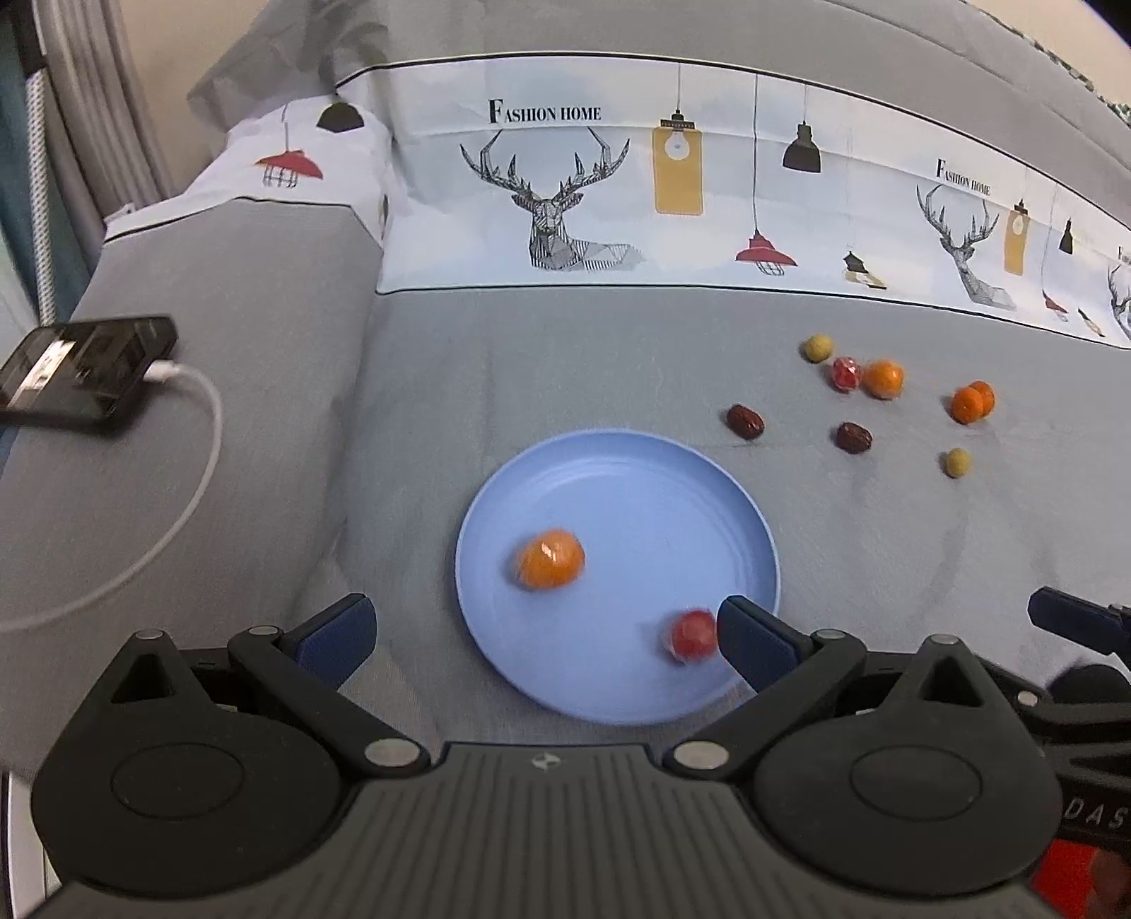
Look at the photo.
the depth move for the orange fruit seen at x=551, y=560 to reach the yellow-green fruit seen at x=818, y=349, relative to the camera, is farther
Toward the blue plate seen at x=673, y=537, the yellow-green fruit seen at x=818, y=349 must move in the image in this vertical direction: down.
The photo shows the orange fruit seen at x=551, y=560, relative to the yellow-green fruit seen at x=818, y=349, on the left.
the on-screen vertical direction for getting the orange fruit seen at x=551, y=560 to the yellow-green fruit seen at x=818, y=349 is up
